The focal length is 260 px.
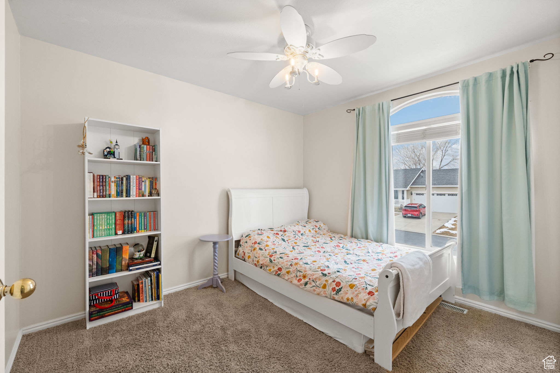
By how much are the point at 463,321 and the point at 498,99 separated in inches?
83.6

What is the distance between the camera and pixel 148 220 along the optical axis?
263 cm

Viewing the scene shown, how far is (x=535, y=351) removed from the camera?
1.95m

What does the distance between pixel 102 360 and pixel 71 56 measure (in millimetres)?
2640

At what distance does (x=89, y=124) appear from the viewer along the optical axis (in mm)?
2389

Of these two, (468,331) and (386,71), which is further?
(386,71)

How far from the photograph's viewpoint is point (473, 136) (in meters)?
2.60

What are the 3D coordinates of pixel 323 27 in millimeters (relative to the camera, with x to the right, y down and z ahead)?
(354, -1292, 2072)

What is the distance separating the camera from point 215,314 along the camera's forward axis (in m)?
2.51

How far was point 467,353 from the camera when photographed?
193 cm

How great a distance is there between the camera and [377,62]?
8.73 feet

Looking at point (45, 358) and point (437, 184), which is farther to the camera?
point (437, 184)

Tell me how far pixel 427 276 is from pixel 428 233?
1.27 metres

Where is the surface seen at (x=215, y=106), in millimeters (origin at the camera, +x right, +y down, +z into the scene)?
(-867, -1062, 3408)

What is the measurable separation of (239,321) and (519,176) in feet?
9.43

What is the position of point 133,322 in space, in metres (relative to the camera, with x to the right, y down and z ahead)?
(-1.35, 1.25, 2.35)

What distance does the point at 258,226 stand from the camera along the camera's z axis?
3.62 m

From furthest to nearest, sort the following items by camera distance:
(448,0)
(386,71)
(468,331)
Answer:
1. (386,71)
2. (468,331)
3. (448,0)

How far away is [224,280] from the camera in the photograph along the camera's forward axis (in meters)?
3.37

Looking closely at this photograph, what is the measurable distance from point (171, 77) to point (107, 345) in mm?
2731

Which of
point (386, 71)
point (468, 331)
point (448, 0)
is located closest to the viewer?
point (448, 0)

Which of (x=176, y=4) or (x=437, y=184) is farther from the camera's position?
(x=437, y=184)

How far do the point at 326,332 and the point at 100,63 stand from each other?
3339 millimetres
